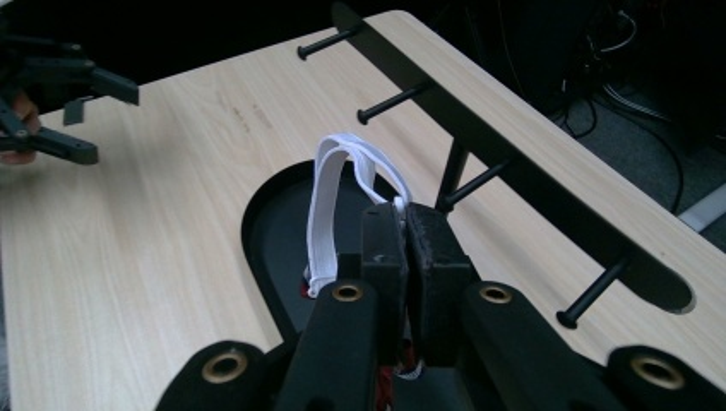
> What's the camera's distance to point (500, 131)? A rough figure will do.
0.46 m
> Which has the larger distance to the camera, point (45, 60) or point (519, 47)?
point (519, 47)
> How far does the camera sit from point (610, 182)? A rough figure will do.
0.41 m
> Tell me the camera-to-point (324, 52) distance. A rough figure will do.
0.55 m
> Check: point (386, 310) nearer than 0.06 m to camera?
no
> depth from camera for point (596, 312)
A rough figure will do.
0.33 m
